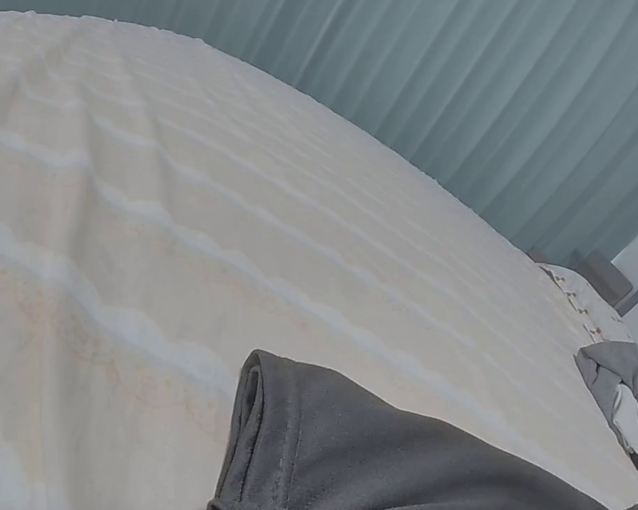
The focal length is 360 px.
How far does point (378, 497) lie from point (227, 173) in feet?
0.811

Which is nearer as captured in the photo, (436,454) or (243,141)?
(436,454)

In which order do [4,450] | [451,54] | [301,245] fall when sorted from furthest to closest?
1. [451,54]
2. [301,245]
3. [4,450]

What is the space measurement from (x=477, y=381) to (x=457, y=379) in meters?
0.031

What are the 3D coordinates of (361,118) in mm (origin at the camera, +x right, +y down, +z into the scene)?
(182, -558, 1538)

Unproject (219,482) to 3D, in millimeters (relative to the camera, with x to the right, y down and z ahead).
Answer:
(-28, 69, 93)

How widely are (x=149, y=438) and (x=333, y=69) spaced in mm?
1589

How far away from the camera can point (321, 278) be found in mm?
235

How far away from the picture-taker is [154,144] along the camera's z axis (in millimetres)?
254

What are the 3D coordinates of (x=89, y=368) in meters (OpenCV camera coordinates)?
(-0.073, 0.034, 0.097)

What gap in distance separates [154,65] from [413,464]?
58.5 centimetres

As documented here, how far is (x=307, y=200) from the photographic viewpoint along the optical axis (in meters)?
0.337

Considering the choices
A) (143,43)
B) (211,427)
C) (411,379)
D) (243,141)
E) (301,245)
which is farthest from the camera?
(143,43)

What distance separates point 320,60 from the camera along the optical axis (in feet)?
4.751

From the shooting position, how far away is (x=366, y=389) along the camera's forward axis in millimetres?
163

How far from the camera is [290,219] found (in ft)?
0.923

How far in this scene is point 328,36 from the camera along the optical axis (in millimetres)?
1406

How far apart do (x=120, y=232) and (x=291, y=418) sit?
4.63 inches

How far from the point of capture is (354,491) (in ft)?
0.387

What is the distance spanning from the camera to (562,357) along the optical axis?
548 mm

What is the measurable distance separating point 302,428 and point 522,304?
611mm

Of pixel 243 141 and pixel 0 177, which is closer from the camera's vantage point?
pixel 0 177

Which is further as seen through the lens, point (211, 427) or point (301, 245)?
point (301, 245)
